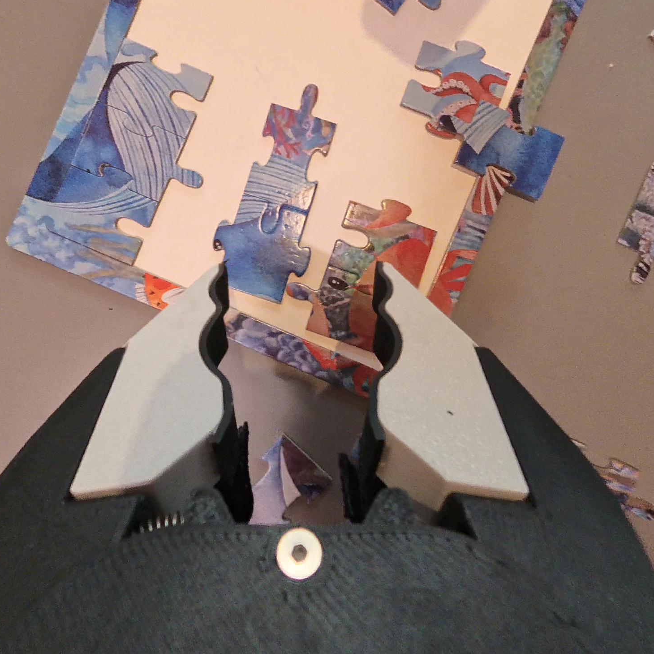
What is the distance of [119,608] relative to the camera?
4.5 centimetres

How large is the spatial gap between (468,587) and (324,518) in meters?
0.15

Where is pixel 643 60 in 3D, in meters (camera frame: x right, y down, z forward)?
(0.161, -0.137, 0.187)

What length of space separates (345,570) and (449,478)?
0.03 m

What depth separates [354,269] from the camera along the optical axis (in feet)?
0.59

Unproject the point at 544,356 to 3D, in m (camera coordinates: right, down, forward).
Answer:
(0.109, 0.013, 0.193)

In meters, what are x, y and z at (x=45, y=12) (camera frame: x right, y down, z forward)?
(-0.138, -0.154, 0.157)

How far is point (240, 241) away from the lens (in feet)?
0.57

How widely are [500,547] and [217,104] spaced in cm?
19.9

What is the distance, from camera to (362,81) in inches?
6.87

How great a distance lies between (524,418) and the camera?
7.7 centimetres

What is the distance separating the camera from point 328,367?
0.18 m

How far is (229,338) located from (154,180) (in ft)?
0.28

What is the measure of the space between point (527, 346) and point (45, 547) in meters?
0.20

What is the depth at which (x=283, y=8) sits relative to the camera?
0.550ft

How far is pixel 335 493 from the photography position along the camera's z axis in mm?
188

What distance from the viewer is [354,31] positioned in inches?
6.77
